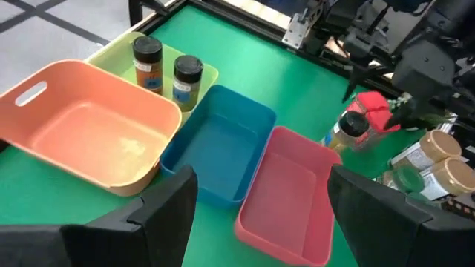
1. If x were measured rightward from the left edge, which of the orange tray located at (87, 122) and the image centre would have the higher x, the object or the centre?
The centre
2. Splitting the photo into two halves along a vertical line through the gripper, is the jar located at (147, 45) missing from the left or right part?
Right
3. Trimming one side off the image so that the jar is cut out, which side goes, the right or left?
Left
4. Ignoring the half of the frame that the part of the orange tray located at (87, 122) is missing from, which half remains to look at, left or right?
Left
